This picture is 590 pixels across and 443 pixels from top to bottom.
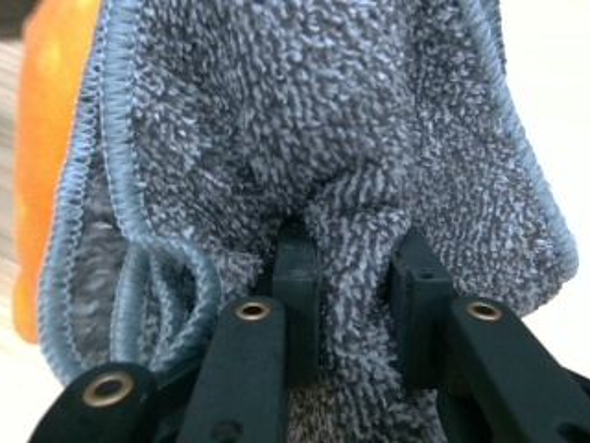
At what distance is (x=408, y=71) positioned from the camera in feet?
0.323

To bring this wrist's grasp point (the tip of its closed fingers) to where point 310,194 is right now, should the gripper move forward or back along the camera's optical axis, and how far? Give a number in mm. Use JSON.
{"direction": "back", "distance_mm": 21}

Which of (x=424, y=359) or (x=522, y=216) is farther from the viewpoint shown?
(x=522, y=216)

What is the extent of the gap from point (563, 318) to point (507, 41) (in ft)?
0.616

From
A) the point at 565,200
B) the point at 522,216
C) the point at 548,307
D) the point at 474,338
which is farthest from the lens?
the point at 565,200

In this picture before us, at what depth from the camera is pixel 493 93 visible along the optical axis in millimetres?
101

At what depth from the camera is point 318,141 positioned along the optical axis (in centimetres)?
8.5

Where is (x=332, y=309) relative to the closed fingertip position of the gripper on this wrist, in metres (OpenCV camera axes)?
(-0.005, 0.010, -0.030)

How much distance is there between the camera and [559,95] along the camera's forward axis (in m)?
0.241

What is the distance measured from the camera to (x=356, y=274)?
84 millimetres

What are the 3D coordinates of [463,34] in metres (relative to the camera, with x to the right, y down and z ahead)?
(0.042, -0.047, 0.098)

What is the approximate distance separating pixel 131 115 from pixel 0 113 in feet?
0.570

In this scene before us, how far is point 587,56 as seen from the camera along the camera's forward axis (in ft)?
0.854

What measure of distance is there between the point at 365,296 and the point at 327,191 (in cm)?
2.4

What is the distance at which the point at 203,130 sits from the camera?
88 millimetres

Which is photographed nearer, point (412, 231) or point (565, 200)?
point (412, 231)

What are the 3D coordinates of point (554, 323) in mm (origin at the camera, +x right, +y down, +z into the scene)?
(115, 45, 173)

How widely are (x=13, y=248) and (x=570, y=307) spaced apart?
0.247 metres

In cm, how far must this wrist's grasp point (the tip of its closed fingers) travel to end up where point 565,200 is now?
16.0

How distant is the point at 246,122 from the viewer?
0.086m

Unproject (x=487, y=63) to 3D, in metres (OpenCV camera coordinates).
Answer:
(0.049, -0.040, 0.099)

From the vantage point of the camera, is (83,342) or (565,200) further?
(565,200)

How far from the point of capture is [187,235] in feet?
0.290

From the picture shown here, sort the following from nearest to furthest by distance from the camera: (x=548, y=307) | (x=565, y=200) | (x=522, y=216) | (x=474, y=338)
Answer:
(x=474, y=338)
(x=522, y=216)
(x=548, y=307)
(x=565, y=200)

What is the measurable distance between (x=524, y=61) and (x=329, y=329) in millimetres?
257

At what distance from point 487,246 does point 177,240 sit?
0.079 meters

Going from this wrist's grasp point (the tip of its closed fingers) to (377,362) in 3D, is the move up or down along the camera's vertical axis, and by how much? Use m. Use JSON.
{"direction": "down", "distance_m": 0.019}
